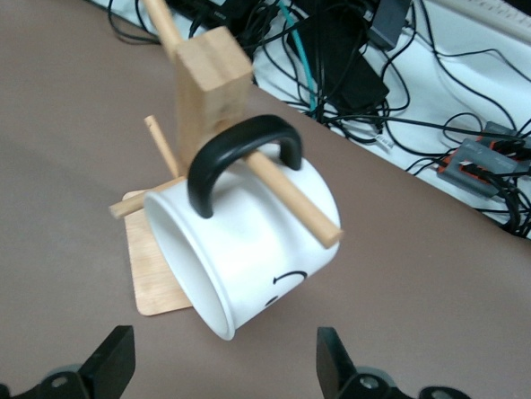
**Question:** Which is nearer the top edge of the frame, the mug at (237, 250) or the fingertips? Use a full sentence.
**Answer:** The mug at (237, 250) is closer to the top edge than the fingertips.

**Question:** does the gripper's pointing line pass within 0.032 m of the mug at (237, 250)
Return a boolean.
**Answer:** false

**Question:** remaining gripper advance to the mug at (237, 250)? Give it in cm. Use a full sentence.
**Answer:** Moving straight along its axis, the tool tip reaches the level of the mug at (237, 250) after 1.0 cm.

